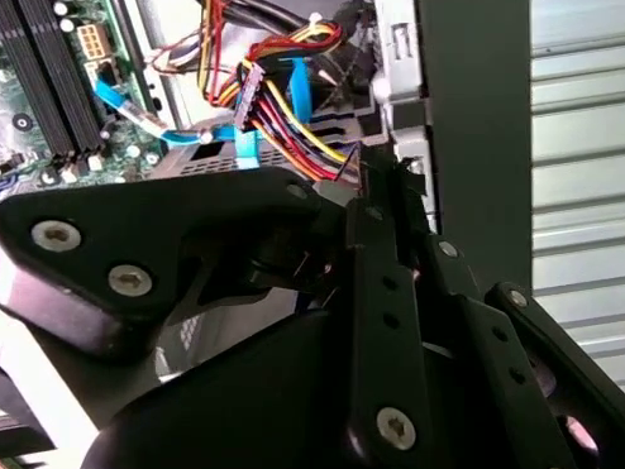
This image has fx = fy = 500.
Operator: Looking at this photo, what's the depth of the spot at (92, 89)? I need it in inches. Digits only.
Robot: 13.0
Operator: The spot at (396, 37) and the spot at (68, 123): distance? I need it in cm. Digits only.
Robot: 25.8
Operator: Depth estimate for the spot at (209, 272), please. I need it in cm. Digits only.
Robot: 10.3
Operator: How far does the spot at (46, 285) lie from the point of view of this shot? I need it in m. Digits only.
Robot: 0.067
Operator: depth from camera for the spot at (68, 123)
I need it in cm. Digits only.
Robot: 34.2
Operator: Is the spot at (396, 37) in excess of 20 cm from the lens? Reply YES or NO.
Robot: NO
